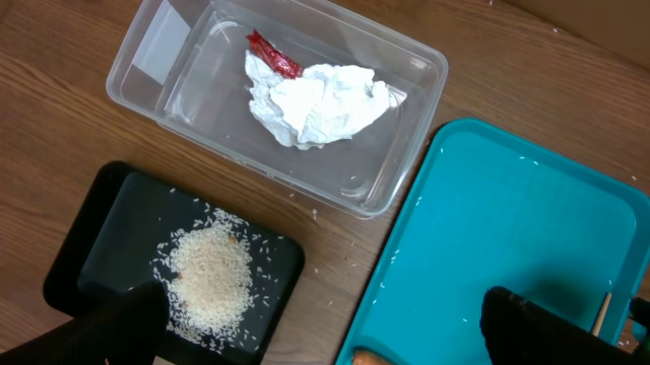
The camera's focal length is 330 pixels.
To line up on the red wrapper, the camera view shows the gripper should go up.
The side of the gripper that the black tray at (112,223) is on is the left.
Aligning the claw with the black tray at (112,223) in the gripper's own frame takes 27.6 centimetres to the left and 16.0 centimetres down.
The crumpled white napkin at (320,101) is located 32.2 centimetres from the end effector's fingertips.
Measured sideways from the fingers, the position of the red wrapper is 6.6 centimetres to the left.
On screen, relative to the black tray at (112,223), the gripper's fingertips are lower.
